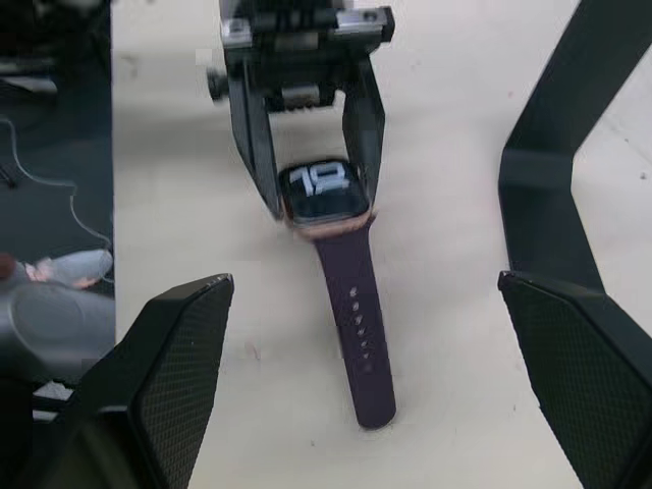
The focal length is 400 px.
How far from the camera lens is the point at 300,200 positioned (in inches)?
6.11

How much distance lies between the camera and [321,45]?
7.02 inches

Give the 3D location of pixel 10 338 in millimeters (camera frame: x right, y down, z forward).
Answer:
(-266, 78, 324)

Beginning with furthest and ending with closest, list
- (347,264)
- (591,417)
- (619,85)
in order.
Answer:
1. (619,85)
2. (347,264)
3. (591,417)

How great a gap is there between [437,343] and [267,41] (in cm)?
17.4

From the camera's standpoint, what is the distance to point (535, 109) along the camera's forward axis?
0.821 feet

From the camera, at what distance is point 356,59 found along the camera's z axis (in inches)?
7.52

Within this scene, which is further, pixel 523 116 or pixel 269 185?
pixel 523 116

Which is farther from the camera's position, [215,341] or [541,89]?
[541,89]

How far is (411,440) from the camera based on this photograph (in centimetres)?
19.2

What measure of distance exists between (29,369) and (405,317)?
0.34 m

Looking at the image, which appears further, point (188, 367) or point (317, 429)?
point (317, 429)

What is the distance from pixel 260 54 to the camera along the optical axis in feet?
0.57

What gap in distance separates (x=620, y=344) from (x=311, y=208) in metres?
0.11

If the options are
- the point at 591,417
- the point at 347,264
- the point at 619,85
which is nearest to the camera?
the point at 591,417

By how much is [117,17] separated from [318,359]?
0.42 metres

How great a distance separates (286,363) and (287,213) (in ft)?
0.30

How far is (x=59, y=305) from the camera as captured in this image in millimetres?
385

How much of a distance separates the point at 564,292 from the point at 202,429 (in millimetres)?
76

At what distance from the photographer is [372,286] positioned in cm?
16.6

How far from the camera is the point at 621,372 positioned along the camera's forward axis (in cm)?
6.1

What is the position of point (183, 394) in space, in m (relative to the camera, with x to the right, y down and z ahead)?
(-0.025, 0.026, 0.068)

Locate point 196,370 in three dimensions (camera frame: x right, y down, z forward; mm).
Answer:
(-25, 23, 74)
